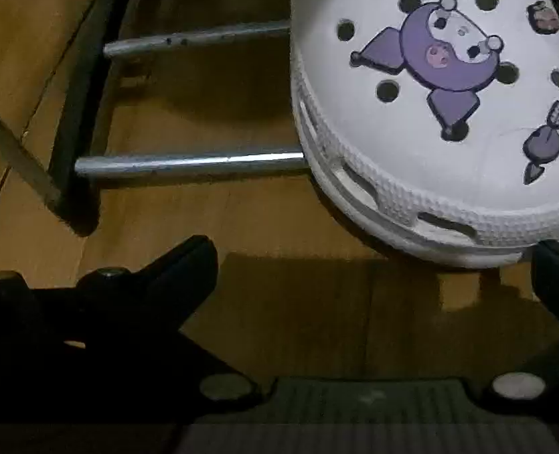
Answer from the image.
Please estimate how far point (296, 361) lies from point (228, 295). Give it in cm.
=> Roughly 4.1 cm
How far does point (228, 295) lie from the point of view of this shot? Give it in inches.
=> Roughly 8.7 in
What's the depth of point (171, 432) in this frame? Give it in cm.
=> Roughly 5.9 cm
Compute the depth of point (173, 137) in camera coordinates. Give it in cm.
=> Roughly 25.7 cm
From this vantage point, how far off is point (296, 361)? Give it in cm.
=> Roughly 20.6 cm
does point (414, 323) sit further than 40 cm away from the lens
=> No
